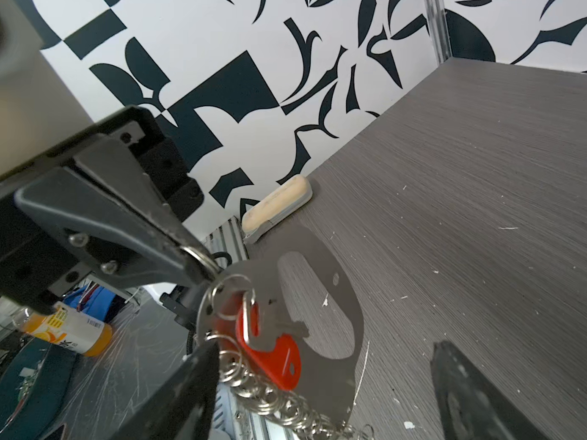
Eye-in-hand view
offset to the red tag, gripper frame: left by 2 cm / down by 4 cm / forward by 2 cm
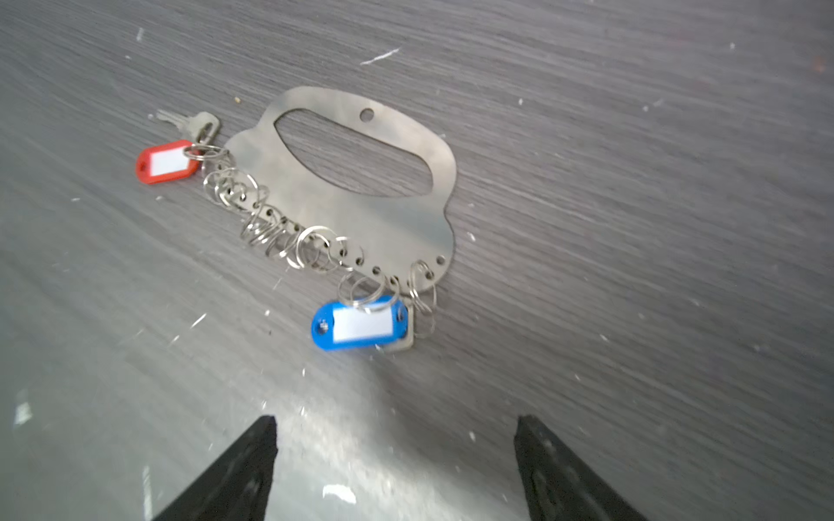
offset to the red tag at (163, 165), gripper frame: left by 14 cm / up by 6 cm / forward by 13 cm
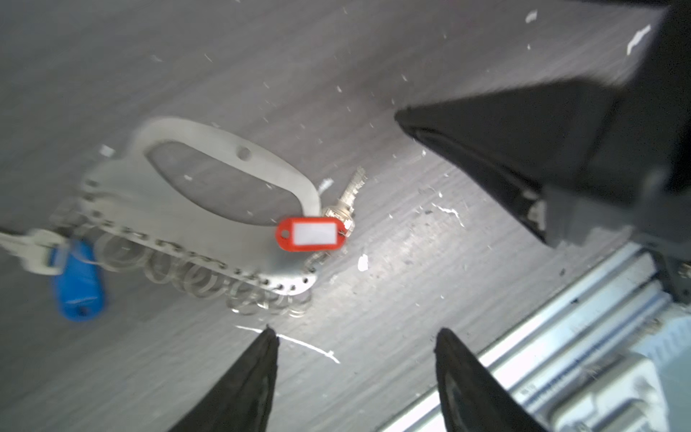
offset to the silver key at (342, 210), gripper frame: left by 1 cm / up by 1 cm / forward by 10 cm
